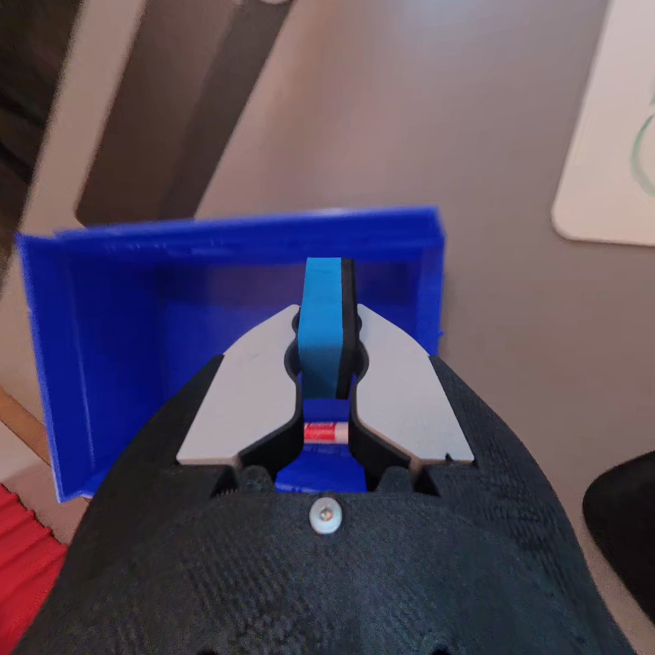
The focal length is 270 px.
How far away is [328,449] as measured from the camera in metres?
0.272

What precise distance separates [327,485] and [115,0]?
1.586 ft

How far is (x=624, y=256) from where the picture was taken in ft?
0.643

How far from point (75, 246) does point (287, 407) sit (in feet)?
0.794

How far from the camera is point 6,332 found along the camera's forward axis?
0.360 metres

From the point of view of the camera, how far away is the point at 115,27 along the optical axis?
261 millimetres

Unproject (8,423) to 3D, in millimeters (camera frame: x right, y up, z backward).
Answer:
(-407, -122, -350)

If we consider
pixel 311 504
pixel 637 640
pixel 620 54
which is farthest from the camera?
pixel 637 640

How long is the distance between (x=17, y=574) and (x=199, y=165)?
1.606 ft

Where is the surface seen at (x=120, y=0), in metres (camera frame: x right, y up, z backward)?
(-0.193, 0.304, -0.256)

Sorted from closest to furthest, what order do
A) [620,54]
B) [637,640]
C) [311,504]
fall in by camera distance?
[311,504] < [620,54] < [637,640]

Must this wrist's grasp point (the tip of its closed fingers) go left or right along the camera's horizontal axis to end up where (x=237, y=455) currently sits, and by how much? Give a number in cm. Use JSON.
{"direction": "left", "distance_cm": 2.0}

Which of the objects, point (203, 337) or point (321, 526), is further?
point (203, 337)

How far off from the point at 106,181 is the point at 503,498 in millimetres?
405

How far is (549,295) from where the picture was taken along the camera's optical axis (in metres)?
0.211

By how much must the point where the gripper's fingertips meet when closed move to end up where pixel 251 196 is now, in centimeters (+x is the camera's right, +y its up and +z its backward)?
(-7.1, 11.4, -11.2)

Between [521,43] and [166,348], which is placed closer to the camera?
[521,43]

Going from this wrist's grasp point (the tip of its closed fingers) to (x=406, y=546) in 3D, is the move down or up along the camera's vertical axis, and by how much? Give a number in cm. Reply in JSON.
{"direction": "down", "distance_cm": 4.6}

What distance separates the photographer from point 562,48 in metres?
0.188

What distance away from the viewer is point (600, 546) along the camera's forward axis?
221 millimetres

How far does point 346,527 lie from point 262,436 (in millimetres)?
28

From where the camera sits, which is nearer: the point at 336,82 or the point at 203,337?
the point at 336,82

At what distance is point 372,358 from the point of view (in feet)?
0.308

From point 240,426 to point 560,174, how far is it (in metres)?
0.266

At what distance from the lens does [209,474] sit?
6.0cm

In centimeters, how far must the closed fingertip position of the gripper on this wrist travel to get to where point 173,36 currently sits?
30.9

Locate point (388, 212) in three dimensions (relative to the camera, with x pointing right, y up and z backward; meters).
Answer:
(0.030, 0.056, -0.135)
